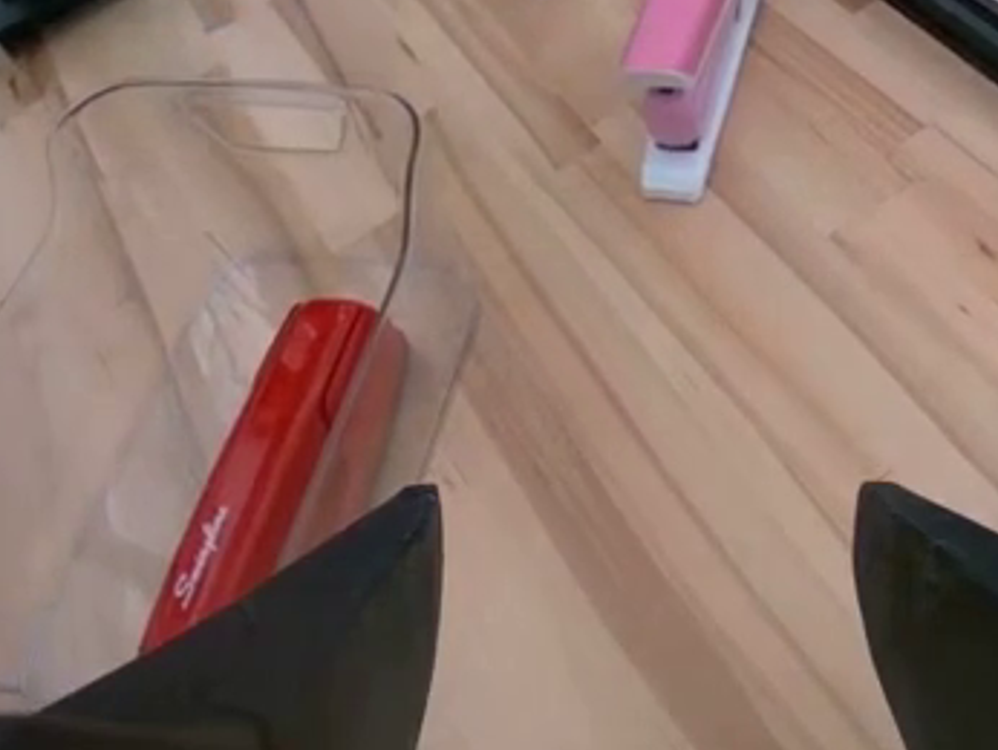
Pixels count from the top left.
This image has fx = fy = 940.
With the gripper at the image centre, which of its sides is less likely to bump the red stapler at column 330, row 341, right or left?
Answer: right
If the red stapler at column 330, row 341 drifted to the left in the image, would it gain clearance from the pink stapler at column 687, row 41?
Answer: yes
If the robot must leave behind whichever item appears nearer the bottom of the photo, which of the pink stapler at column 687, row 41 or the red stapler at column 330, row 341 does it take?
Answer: the pink stapler
